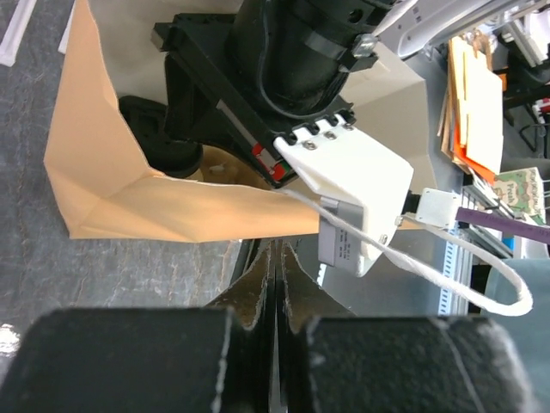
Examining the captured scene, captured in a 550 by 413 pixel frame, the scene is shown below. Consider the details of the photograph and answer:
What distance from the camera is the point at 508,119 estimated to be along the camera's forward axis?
10.335 ft

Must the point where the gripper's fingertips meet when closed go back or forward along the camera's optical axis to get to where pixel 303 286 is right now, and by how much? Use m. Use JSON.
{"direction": "back", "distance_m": 0.055}

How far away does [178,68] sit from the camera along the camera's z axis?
192mm

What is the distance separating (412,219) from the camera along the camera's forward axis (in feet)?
0.577

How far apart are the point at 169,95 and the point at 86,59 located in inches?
3.46

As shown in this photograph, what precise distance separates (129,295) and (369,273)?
39.3 cm

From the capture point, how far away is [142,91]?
0.889 feet

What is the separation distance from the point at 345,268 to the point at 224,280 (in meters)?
0.294

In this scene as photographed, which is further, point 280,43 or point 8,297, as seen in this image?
point 8,297

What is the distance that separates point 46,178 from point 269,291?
0.331 meters

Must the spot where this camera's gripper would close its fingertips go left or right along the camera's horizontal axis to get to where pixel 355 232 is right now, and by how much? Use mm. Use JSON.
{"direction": "right", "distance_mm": 34}

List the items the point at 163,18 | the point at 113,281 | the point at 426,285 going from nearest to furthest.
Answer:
the point at 163,18
the point at 113,281
the point at 426,285

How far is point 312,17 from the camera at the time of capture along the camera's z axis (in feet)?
0.426

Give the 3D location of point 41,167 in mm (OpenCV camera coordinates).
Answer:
(-234, -39, 327)

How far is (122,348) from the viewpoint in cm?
3.2

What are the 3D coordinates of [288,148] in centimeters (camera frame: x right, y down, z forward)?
(0.4, -2.7, 15.2)

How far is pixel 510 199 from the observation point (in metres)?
1.392

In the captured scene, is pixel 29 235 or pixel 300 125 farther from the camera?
pixel 29 235

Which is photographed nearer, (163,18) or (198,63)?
(198,63)

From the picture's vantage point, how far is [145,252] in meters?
0.376

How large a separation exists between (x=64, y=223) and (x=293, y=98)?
0.287 m

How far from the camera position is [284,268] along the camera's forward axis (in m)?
0.111

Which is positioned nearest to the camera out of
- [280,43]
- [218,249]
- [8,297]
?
[280,43]

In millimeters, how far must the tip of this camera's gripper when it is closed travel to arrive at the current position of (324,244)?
26

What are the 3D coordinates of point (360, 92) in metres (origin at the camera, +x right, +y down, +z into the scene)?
(0.063, -0.090, 0.262)

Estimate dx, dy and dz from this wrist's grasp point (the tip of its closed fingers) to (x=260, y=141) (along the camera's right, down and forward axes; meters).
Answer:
(-0.007, -0.049, 0.007)

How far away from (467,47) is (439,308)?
0.637m
